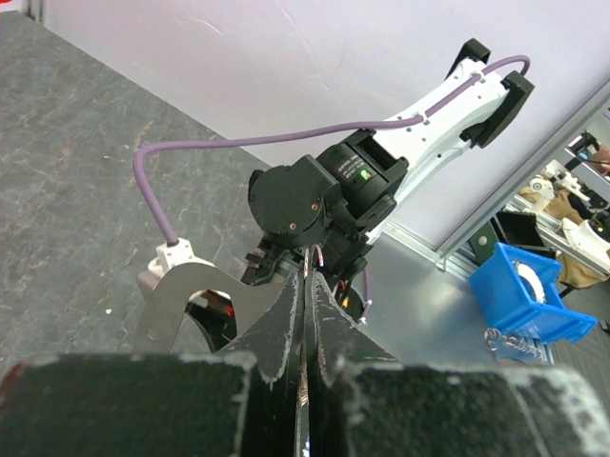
How far back from the lens is the spot at column 78, row 75? I need it in mm. No need to be exact. Tell me briefly.
781 mm from the camera.
Estimate depth: the spot at column 598, row 373. I need it in mm. No need to be exact. Tell me briefly.
Estimated at 2406 mm.
What depth does the camera see the spot at column 6, row 318 at? I need it in mm. No need to be exact. Tell me briefly.
It's about 445 mm away.
From where this photo was taken, how far away is the spot at column 498, row 195? I need it in mm. No need to be exact. Tell me briefly.
About 813 mm.
Tell me how far into the scene the spot at column 364, row 183 sits, measured from the camera. I need it in mm. No need to be exact. Tell me briefly.
Maybe 380 mm.
Between the spot at column 541, row 162 and the spot at column 458, row 109, which is nearer the lens? Tell me briefly.
Looks like the spot at column 458, row 109.
Let me check the distance from the spot at column 458, row 109 to the spot at column 364, row 183. I need it in mm. No need to be exact. Tell me briefly.
Around 145 mm, point to point.
Between the spot at column 6, row 318 and the spot at column 498, row 195, what's the distance? I need it in mm. No need to be exact. Tell me briefly.
I'd say 815 mm.
